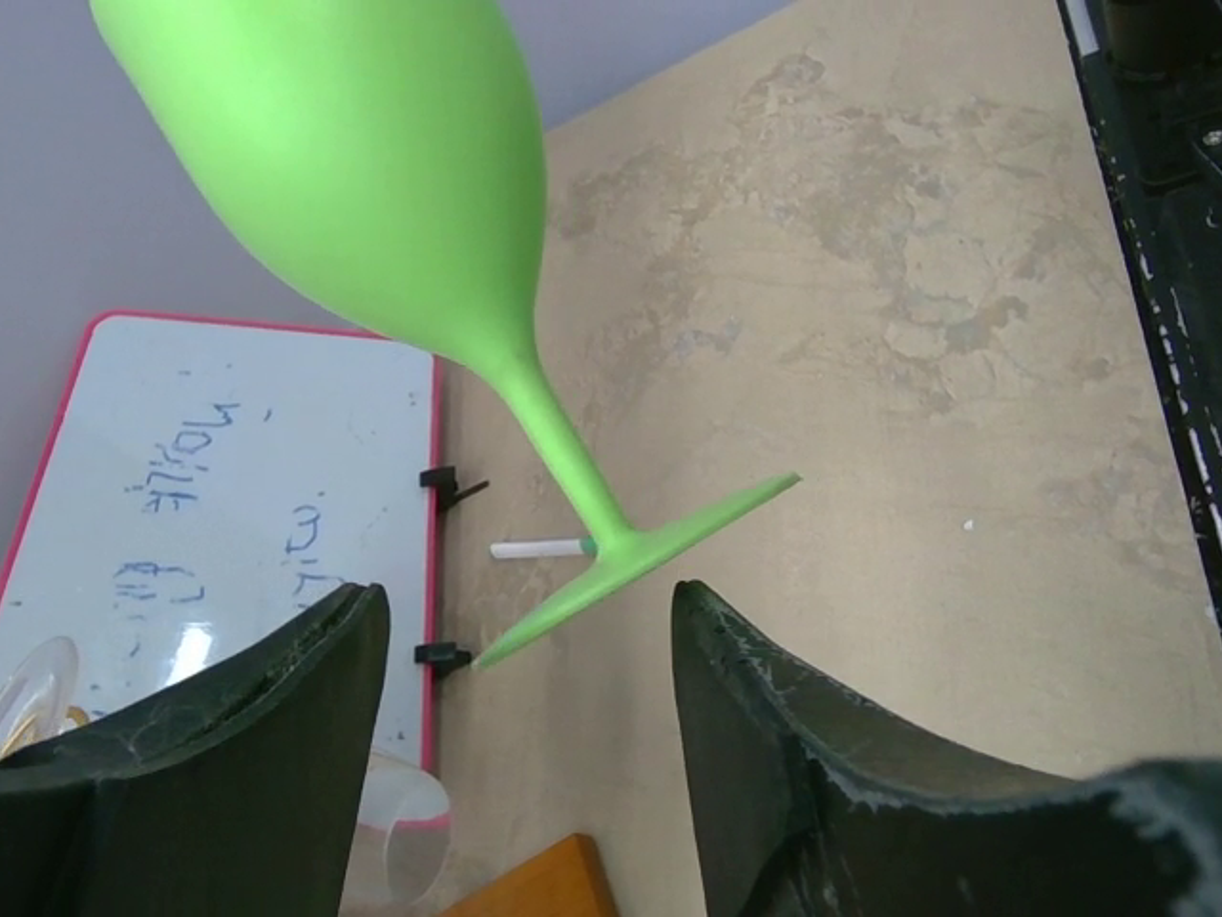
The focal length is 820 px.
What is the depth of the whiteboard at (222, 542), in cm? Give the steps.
Physical size ≈ 29.8 cm
Edge pixels: (17, 539), (435, 547)
Size in pixels = sqrt((435 - 17)^2 + (547 - 539)^2) = 418 px
Distance = focal length * physical size / size in pixels = 820 * 29.8 / 418 = 58.5 cm
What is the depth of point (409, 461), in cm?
68.9
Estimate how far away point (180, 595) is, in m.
0.58
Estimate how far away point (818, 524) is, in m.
0.50
